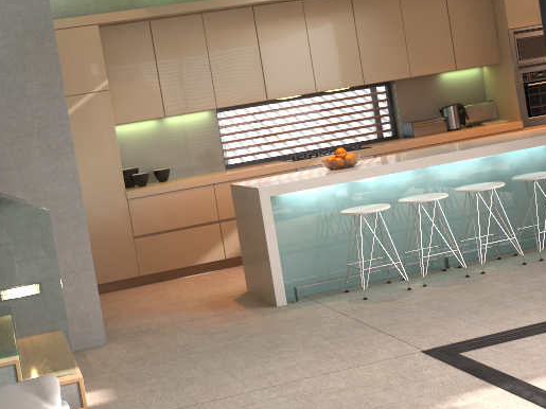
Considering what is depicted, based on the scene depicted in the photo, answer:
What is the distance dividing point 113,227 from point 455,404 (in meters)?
4.87

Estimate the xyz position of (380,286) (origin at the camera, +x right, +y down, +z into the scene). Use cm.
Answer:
(80, 62, 720)

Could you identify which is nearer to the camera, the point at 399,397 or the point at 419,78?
the point at 399,397

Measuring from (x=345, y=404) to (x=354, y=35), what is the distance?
220 inches

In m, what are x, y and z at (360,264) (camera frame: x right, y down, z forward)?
(0.68, 0.46, 7.39)

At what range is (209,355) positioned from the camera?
5.93 meters

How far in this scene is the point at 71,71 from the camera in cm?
846

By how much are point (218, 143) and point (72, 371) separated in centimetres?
460

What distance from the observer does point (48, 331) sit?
5.21 metres

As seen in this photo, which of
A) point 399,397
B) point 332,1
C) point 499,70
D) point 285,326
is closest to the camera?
point 399,397

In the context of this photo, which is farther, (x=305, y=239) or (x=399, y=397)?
(x=305, y=239)

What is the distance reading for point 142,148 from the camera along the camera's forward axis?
931 centimetres

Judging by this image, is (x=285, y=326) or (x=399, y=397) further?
(x=285, y=326)

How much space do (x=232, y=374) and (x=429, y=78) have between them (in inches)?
223

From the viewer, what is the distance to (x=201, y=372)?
557 centimetres

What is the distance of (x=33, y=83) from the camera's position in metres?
6.39

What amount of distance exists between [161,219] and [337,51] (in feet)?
8.19

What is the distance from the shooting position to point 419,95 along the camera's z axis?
10.2 meters

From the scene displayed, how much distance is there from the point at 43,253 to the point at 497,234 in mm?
3775

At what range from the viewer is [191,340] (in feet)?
20.9

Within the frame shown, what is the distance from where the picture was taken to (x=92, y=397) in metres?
5.37

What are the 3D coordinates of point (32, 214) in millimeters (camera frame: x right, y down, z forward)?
(-1340, 57, 5152)

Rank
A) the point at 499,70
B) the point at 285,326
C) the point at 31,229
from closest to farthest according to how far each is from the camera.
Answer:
1. the point at 31,229
2. the point at 285,326
3. the point at 499,70
